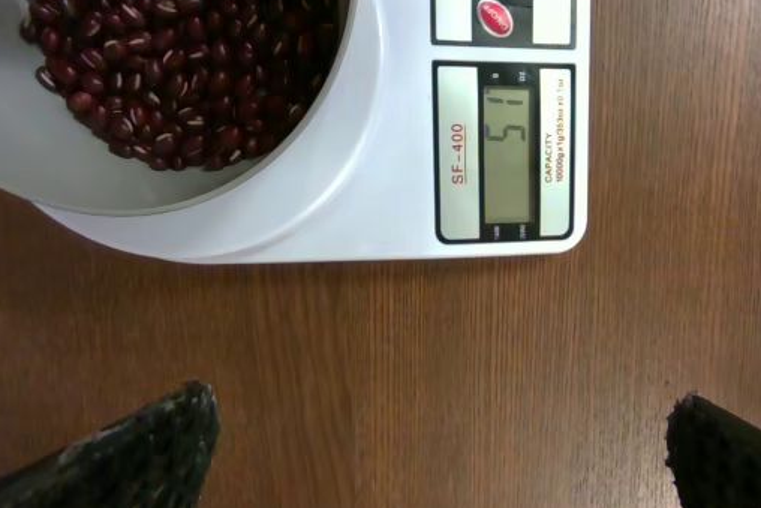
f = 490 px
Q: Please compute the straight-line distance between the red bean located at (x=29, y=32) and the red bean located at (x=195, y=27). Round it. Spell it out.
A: two inches
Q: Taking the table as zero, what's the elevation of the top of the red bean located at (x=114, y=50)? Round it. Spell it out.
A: two inches
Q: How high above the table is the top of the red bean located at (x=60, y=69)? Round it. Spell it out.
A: two inches
